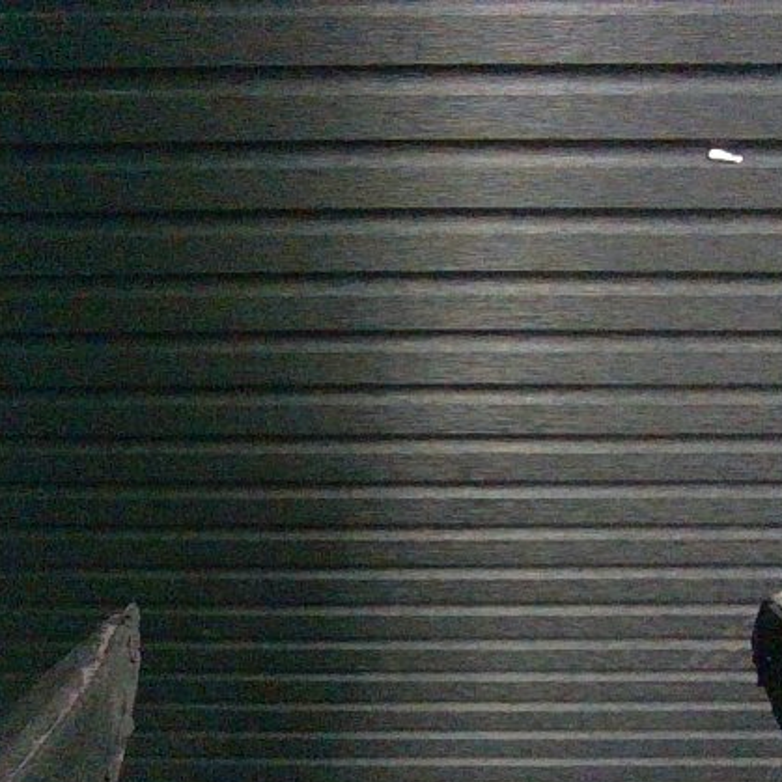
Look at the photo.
> On which side, left or right, of the fingers is the small white fleck at [726, 153]? Tell me briefly.
The small white fleck at [726, 153]? right.
> How far in the gripper's pointing direction does the small white fleck at [726, 153] lie beyond the fingertips? Tell me briefly.
19.2 cm from the fingertips.
